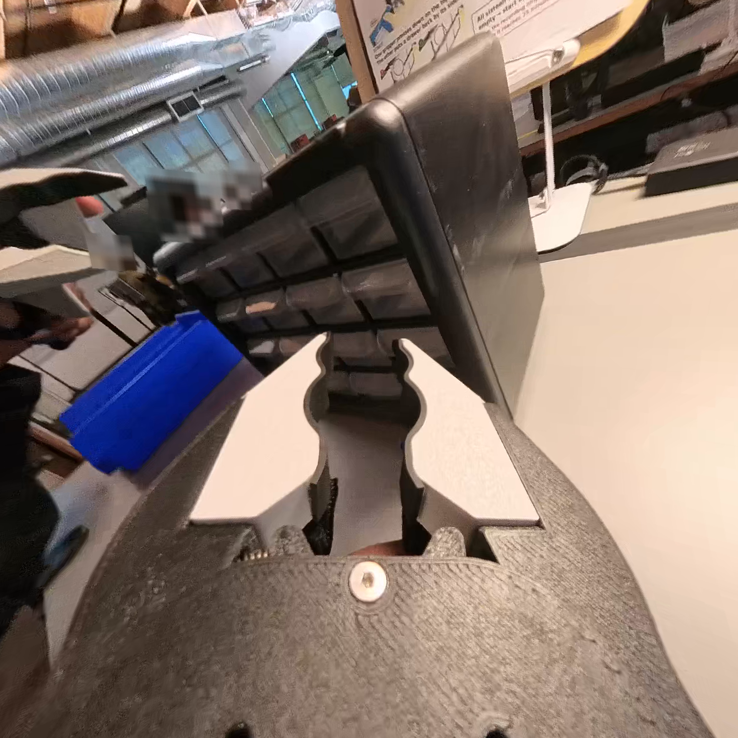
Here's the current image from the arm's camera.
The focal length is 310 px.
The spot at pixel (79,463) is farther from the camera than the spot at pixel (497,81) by 79.3 inches.
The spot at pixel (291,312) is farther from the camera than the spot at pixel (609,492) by 2.9 inches.
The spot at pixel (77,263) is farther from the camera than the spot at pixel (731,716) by 2.7 inches.
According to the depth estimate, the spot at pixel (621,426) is 7.8 inches from the camera.
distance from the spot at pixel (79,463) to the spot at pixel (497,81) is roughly 120.1 inches
